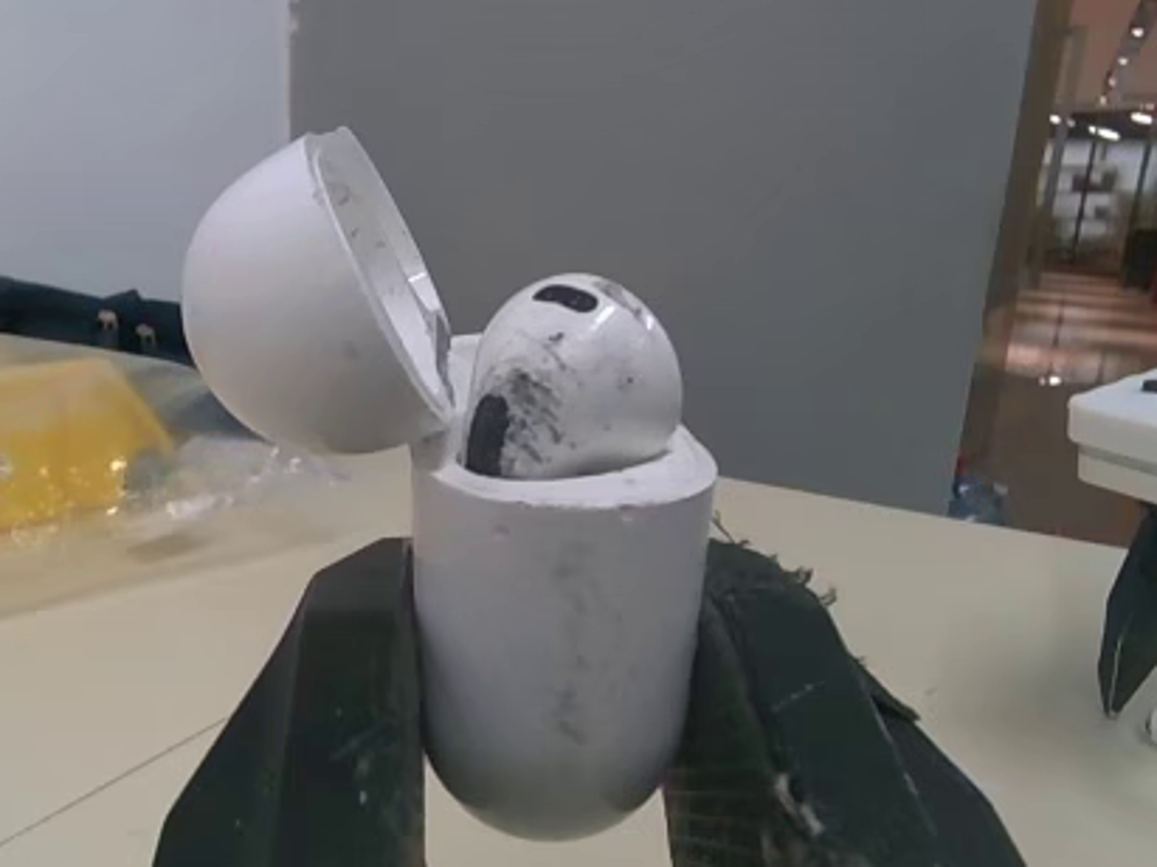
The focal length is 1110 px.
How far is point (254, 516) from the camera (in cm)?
55.8
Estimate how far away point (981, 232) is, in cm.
78.5
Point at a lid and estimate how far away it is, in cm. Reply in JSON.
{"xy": [313, 308], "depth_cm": 7.1}
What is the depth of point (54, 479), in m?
0.518
